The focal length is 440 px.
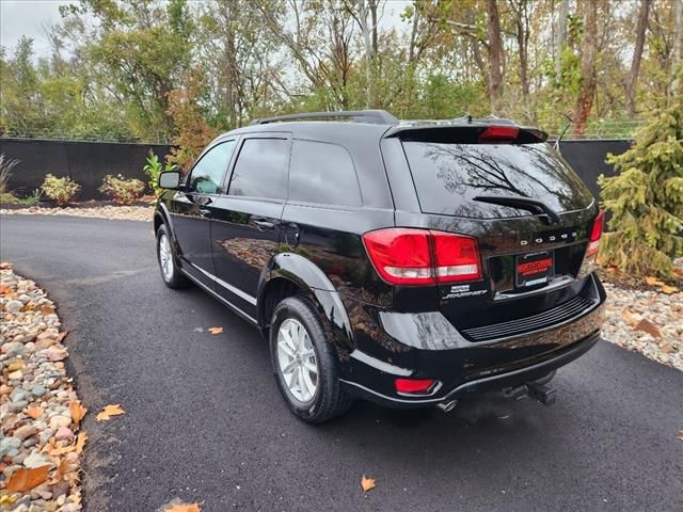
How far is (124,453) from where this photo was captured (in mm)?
2357

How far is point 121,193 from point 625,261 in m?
11.0

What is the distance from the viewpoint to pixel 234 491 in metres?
2.11

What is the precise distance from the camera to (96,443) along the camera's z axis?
2.43 meters

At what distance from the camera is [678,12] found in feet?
51.0

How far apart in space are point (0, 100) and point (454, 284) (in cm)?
2242

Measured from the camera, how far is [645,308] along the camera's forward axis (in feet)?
14.2

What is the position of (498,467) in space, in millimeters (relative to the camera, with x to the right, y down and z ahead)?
(806, 1085, 2252)

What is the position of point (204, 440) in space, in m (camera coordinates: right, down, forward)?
(-0.77, 1.04, 2.48)

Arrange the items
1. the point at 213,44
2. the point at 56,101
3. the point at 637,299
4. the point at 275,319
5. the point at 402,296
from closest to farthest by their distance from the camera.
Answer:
the point at 402,296 < the point at 275,319 < the point at 637,299 < the point at 213,44 < the point at 56,101

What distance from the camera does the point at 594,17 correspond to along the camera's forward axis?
9.86m

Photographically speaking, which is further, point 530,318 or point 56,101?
point 56,101

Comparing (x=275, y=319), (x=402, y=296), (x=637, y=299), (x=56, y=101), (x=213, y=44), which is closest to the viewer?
(x=402, y=296)

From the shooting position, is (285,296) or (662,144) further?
(662,144)

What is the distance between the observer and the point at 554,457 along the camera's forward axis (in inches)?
91.9

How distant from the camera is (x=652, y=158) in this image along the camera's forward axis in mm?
4676

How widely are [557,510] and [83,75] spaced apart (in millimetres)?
21829

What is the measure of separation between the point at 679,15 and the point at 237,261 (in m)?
19.4

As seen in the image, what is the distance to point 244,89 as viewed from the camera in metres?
14.0

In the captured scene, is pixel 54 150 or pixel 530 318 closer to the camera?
pixel 530 318

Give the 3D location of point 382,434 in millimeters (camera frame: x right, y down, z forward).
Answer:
(235, 1024, 2518)

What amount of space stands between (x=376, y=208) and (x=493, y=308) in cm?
72

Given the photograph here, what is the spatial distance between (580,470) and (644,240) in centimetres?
361
